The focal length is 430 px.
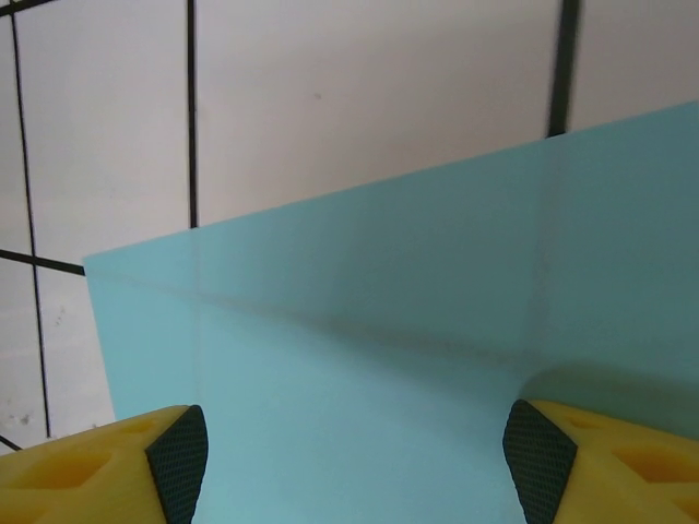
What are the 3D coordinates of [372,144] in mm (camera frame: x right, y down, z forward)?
(6, -29, 101)

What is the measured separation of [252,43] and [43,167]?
0.115m

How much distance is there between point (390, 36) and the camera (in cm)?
9.6

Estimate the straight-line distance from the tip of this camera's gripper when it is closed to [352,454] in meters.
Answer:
0.028

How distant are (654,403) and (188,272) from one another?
0.411 ft

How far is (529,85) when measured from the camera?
0.274 feet

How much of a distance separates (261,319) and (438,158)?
0.067m

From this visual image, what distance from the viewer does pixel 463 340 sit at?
0.317ft

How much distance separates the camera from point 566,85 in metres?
0.080

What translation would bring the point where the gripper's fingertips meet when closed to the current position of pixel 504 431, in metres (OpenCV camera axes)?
(0.032, 0.002, 0.002)

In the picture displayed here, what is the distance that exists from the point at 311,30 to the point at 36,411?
0.211 m

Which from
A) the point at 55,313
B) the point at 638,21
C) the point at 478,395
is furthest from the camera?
the point at 55,313

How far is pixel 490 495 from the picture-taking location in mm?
98

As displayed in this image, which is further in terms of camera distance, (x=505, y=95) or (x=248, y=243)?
(x=248, y=243)

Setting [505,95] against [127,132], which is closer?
[505,95]

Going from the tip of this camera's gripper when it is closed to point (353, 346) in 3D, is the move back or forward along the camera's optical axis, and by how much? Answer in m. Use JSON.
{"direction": "forward", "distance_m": 0.018}

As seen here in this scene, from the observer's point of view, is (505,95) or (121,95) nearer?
(505,95)

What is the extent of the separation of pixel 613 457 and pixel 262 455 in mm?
99

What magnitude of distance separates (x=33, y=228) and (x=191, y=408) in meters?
0.147

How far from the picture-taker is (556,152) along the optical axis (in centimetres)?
8.3

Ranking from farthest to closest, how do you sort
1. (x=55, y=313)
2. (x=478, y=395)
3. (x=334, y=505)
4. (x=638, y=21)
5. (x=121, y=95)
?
(x=55, y=313)
(x=121, y=95)
(x=334, y=505)
(x=478, y=395)
(x=638, y=21)

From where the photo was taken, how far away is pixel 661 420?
0.080m

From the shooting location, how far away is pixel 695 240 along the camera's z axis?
2.91 inches

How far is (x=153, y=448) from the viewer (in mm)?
71

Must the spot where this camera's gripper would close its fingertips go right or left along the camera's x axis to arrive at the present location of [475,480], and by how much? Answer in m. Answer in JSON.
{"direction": "right", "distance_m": 0.027}

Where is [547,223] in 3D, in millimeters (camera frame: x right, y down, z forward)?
(39, -9, 85)

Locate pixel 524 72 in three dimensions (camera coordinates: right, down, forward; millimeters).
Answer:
(34, -38, 84)
